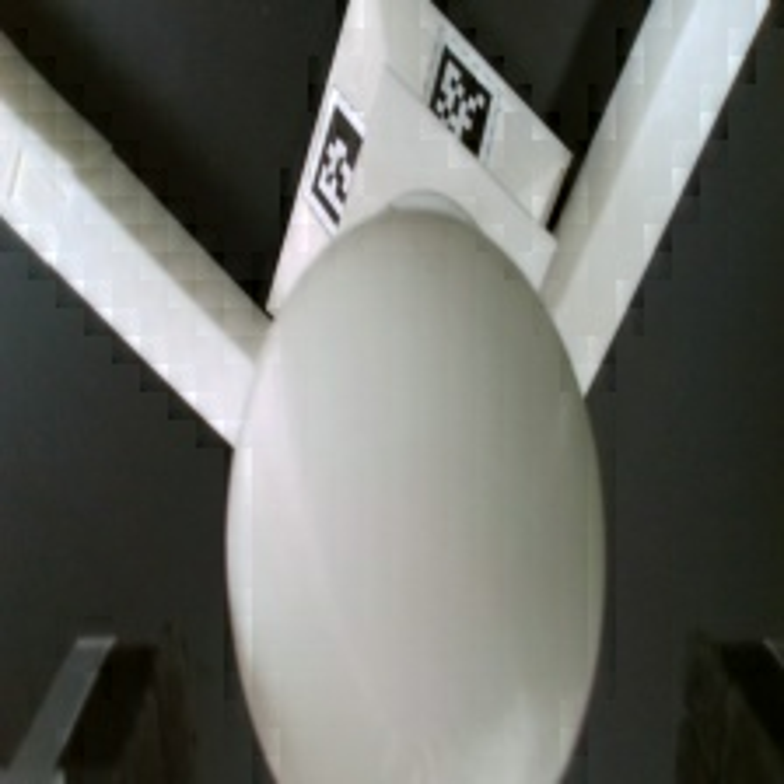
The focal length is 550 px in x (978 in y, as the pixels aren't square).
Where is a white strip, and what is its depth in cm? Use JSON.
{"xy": [687, 54], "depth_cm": 17.3}
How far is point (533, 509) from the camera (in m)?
0.083
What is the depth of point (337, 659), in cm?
8.0
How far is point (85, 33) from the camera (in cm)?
19.8
